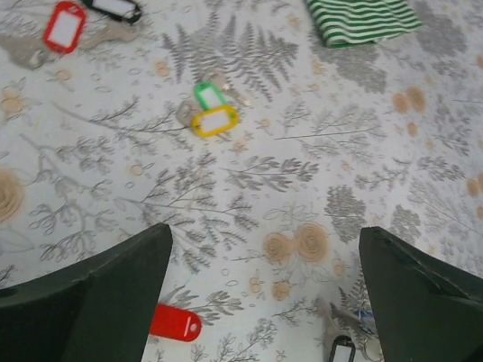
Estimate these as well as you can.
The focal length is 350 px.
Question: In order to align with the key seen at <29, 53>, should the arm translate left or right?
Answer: left

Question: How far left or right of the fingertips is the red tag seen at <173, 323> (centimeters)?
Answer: 7 centimeters to the left

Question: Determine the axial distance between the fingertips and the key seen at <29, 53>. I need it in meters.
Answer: 0.16 meters

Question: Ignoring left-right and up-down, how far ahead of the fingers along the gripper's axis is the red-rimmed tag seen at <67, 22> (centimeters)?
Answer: 19 centimeters

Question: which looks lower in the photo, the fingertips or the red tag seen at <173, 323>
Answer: the red tag seen at <173, 323>

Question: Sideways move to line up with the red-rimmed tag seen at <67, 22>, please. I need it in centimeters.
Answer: 16 centimeters to the left

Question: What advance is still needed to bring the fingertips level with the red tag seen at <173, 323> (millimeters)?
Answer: 8 millimeters

